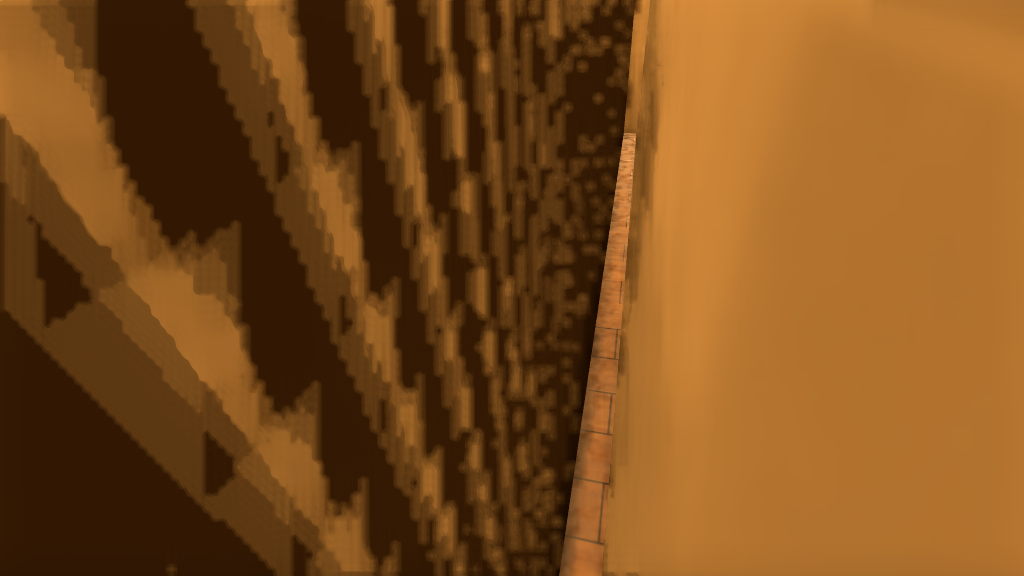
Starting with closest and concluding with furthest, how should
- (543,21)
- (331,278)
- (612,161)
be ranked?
(331,278) → (543,21) → (612,161)

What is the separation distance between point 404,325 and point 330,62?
0.067 metres

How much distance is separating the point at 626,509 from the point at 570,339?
292 mm

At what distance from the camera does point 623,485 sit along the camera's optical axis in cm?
40.5

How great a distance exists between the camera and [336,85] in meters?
0.085

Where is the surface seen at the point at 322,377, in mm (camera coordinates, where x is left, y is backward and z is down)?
(39, -90, 19)

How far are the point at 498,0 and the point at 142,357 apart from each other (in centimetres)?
17.7

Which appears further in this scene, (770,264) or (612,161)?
(612,161)

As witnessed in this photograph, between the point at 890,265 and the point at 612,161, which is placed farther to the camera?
the point at 612,161

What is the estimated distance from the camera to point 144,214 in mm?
53

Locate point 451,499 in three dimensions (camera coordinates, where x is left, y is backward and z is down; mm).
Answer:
(25, -176, 86)

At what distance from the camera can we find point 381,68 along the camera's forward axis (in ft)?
0.327

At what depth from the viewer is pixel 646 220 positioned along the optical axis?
0.459m

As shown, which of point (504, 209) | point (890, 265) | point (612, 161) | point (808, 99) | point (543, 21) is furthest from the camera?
point (612, 161)

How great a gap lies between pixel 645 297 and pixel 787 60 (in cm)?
29.6

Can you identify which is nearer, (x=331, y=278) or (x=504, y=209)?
(x=331, y=278)

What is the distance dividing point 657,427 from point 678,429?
0.058 m

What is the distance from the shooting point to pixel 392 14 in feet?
0.334

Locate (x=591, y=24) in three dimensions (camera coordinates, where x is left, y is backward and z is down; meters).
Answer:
(-0.091, -0.494, -0.300)

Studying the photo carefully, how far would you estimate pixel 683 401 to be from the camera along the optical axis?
0.132 m

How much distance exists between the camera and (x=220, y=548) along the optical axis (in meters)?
0.069

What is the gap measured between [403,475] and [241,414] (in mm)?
71

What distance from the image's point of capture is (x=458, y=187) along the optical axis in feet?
0.498
